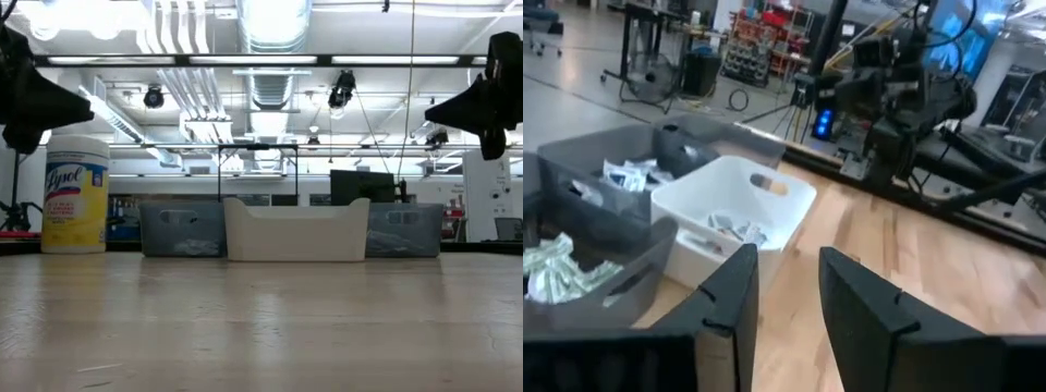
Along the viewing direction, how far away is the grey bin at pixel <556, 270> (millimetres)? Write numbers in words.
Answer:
Two hundred seventy-one millimetres.
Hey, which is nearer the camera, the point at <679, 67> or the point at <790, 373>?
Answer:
The point at <790, 373>.
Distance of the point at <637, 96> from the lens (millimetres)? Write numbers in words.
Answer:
Two thousand six hundred ninety-five millimetres.
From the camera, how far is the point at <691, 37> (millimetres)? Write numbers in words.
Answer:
Two thousand six hundred sixty-seven millimetres.
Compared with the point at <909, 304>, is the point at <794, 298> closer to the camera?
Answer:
No.
